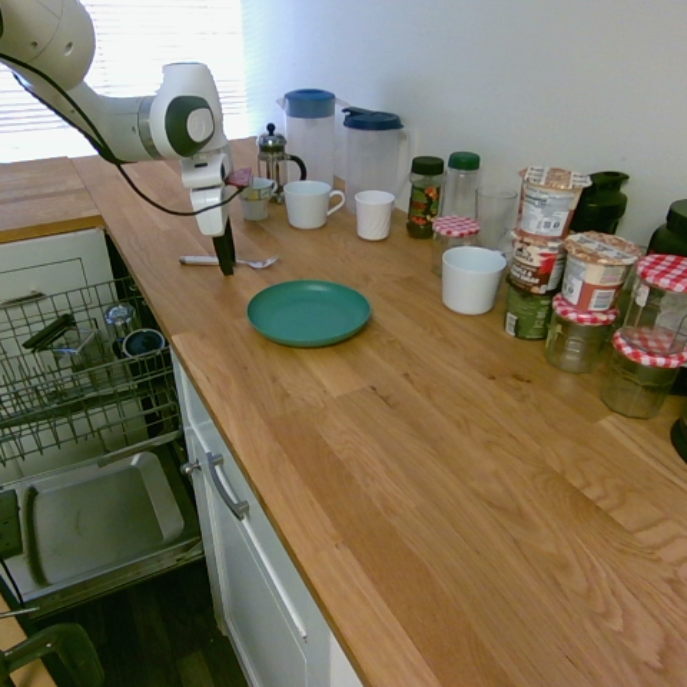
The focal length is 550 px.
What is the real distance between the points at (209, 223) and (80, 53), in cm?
32.6
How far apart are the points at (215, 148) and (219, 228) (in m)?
0.129
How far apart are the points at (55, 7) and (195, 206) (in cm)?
35.2
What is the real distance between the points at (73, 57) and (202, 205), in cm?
30.6
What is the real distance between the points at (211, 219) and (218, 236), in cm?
5.9
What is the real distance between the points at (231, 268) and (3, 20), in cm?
51.7
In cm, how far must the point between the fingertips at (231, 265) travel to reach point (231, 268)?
5.1
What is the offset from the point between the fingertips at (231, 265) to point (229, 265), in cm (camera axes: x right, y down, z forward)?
0.6, 0.8, -5.3
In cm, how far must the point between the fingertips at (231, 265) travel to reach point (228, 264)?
5.6
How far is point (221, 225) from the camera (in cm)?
90.1
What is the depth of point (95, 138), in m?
0.818
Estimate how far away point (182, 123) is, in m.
0.790
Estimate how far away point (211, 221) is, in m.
0.895
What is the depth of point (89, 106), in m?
0.780
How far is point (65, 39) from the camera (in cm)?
58.3
